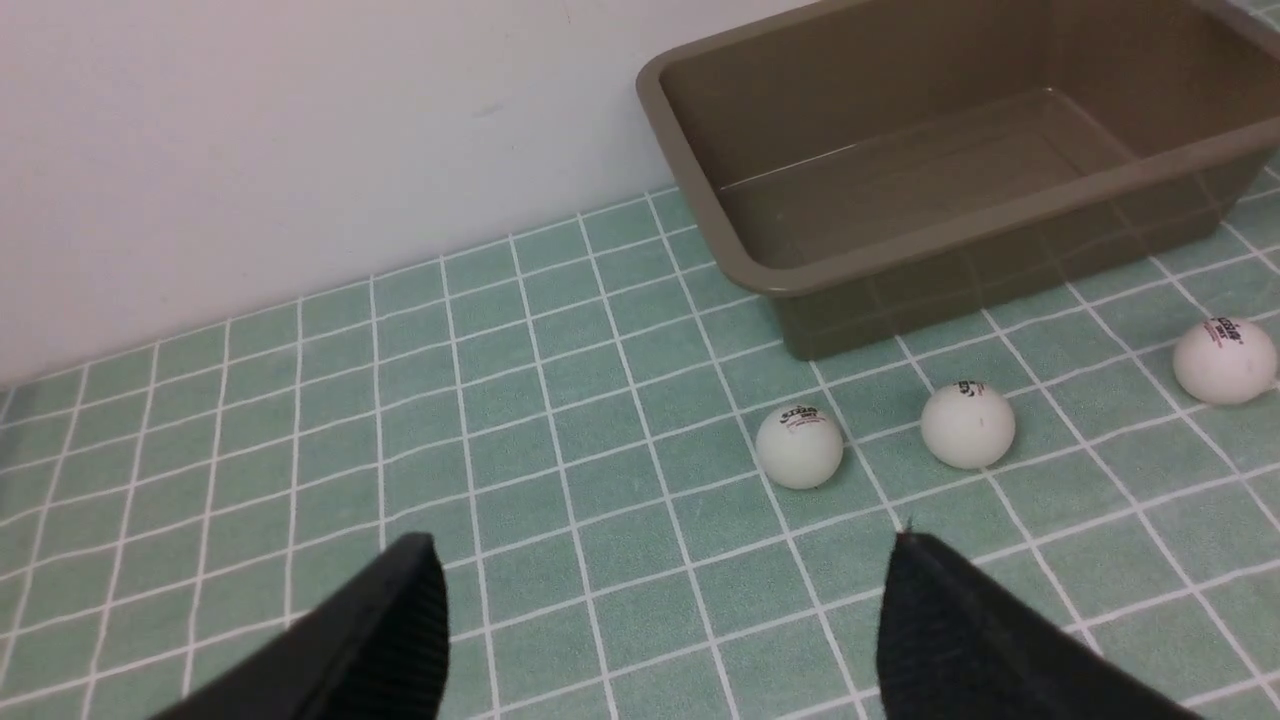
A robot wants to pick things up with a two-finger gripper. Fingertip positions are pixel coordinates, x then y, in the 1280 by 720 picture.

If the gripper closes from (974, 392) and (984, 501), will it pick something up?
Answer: No

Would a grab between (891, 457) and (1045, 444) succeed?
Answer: Yes

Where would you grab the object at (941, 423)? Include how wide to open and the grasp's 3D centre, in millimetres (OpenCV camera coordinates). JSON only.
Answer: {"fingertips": [[895, 483], [1036, 402]], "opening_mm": 81, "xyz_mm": [151, 33, 421]}

